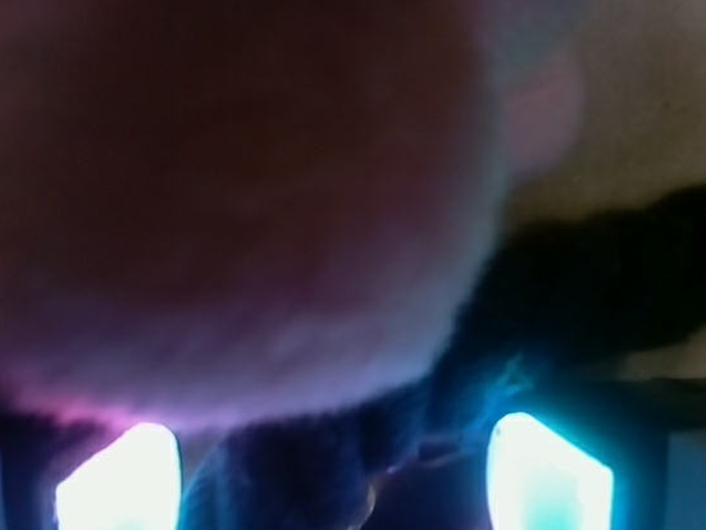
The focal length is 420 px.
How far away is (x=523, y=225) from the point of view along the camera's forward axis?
61mm

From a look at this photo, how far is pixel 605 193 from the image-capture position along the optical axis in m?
0.058

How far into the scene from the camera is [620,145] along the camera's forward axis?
0.182 ft

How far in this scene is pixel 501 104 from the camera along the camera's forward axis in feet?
0.174

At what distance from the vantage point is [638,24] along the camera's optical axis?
4.9 centimetres

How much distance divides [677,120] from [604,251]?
0.019m

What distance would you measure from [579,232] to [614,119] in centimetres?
1.6

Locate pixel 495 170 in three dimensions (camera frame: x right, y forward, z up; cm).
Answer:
(1.9, 5.7, 1.2)

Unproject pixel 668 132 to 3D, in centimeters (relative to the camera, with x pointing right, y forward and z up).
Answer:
(4.1, 5.5, 1.7)

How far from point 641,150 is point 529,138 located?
15 millimetres

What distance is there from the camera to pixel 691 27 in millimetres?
49

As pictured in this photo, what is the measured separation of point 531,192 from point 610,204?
0.011 m

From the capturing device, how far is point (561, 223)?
0.061 metres

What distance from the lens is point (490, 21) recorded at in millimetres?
49

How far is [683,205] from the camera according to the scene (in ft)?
0.195

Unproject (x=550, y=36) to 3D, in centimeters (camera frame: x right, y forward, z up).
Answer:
(2.3, 5.0, 2.7)
